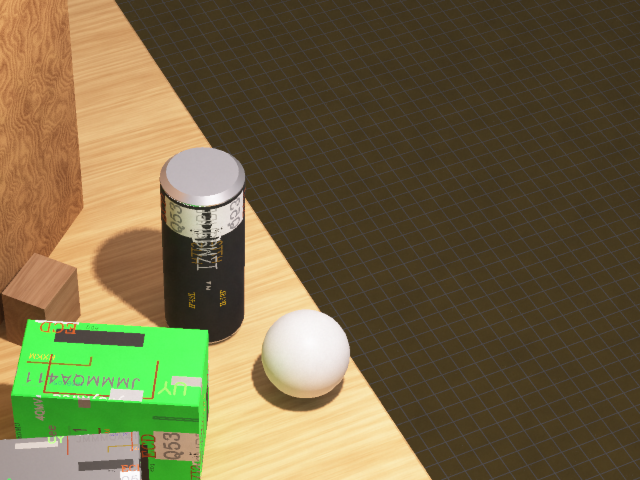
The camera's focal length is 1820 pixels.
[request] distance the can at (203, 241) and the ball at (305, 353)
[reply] Roughly 9.4 cm.
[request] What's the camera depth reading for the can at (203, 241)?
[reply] Roughly 113.6 cm.
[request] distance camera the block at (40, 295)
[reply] Roughly 117.2 cm.
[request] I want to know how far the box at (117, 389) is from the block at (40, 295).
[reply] Roughly 12.3 cm.
